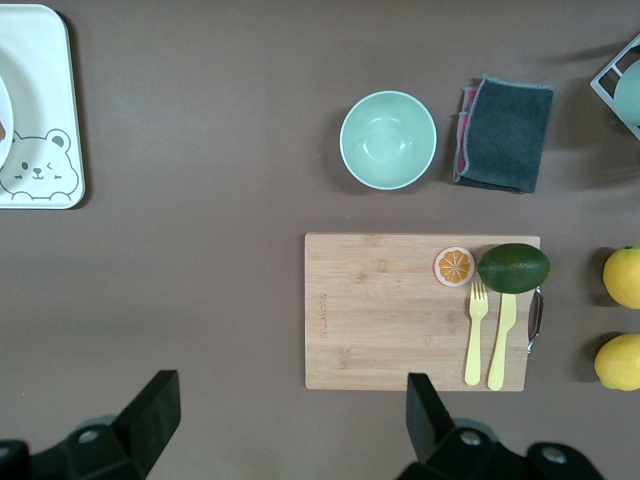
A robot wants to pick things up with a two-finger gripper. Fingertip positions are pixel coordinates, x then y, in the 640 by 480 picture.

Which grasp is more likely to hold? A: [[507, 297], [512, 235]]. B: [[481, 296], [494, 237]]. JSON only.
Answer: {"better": "A", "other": "slips"}

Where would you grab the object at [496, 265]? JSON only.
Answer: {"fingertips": [[507, 297], [511, 235]]}

